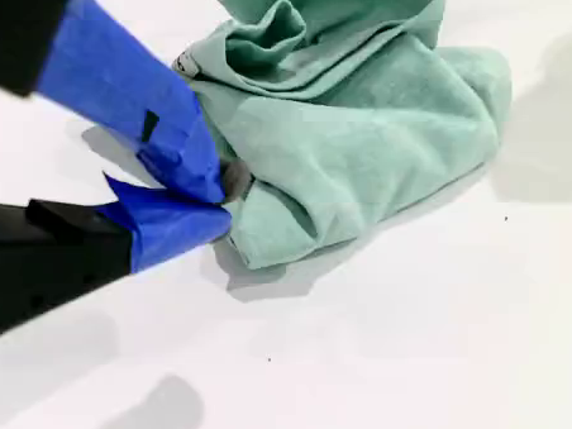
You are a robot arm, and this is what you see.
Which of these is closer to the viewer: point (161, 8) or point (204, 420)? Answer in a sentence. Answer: The nearer one is point (204, 420).
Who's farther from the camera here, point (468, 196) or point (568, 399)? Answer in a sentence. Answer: The more distant is point (468, 196).
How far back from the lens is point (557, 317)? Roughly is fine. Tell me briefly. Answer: Roughly 17 cm.
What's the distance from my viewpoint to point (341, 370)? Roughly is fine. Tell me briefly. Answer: About 16 cm.
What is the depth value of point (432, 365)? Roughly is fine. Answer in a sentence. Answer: The camera is 16 cm from point (432, 365).
